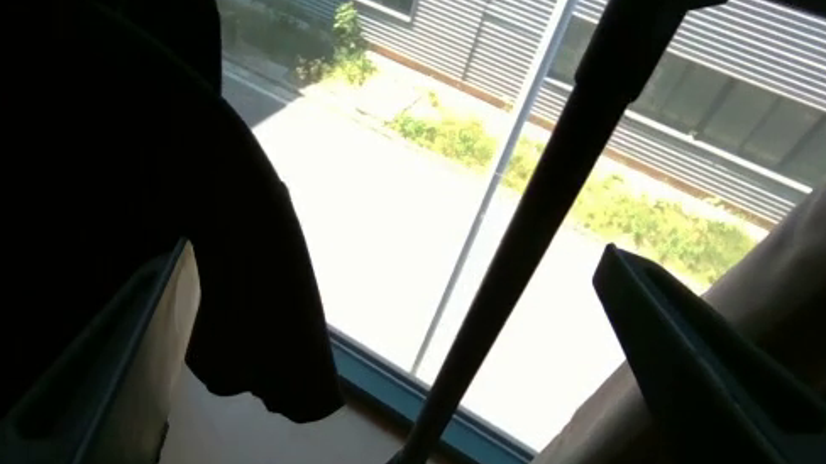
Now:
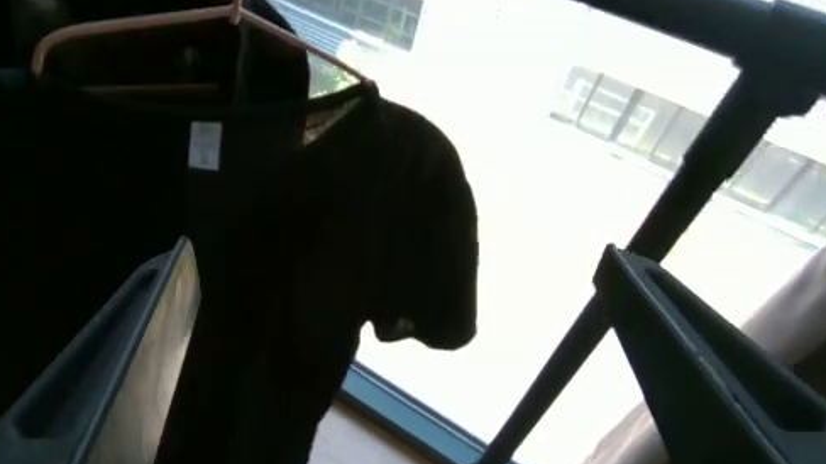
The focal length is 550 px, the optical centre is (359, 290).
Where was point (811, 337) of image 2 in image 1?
[789, 300]
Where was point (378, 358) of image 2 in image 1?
[356, 329]
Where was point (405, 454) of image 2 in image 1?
[384, 427]
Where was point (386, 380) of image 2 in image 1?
[365, 351]
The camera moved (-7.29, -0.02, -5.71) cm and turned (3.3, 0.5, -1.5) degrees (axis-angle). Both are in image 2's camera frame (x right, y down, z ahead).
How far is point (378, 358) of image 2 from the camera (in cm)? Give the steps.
In image 1: (356, 329)
Lens distortion: small
Without the rotation = (356, 329) rotated by (-3.3, -0.5, 1.5) degrees = (350, 361)
Parallax in x = 350 − 378 = -28 px
Pixels from centre = 350 − 359 = -9 px
Depth = (focal length × move right − pixels from centre × move ahead) / parallax = (550 × (-7.29) − (-9) × (-5.71)) / (-28) = (-4009.5 − 51.39) / (-28) = -4060.89 / (-28) = 145.0 cm
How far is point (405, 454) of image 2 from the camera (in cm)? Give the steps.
In image 1: (384, 427)
Lens distortion: small
Without the rotation = (384, 427) rotated by (-3.3, -0.5, 1.5) degrees = (375, 462)
Parallax in x = 375 − 405 = -30 px
Pixels from centre = 375 − 359 = 16 px
Depth = (focal length × move right − pixels from centre × move ahead) / parallax = (550 × (-7.29) − 16 × (-5.71)) / (-30) = (-4009.5 − (-91.36)) / (-30) = -3918.14 / (-30) = 130.6 cm
